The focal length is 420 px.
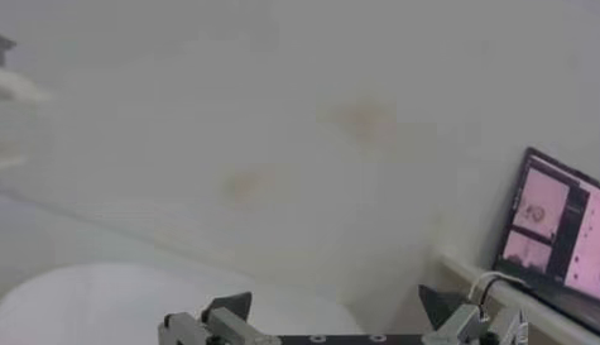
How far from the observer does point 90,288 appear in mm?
429

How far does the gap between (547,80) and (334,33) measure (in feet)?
1.471

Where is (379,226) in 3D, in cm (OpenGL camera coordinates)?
(14.8, -10.1, -76.1)

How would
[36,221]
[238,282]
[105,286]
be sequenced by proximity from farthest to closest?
[238,282] > [36,221] > [105,286]

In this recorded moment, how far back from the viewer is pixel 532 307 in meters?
0.562

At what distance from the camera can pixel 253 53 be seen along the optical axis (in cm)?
69.7

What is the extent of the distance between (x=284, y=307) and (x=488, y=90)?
0.552 m

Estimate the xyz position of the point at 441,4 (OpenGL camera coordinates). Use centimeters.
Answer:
(25.6, 30.2, -75.9)

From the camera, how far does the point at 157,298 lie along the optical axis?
1.561 feet

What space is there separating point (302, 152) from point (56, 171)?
1.259 feet

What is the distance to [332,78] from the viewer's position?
0.726m

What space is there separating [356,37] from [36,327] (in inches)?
24.29

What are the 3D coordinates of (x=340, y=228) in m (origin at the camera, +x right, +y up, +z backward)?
(0.073, -0.101, -0.745)

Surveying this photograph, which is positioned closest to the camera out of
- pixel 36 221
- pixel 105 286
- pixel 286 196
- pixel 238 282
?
pixel 105 286

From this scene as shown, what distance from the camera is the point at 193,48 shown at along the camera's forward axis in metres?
0.681

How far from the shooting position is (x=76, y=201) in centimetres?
65.3

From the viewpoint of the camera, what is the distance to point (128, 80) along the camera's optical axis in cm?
66.7

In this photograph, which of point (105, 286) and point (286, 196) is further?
point (286, 196)

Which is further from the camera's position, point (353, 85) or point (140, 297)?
point (353, 85)

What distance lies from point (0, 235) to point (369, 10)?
636 mm

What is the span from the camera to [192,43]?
2.234ft

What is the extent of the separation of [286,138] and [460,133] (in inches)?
13.20

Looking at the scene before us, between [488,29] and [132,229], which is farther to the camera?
[488,29]
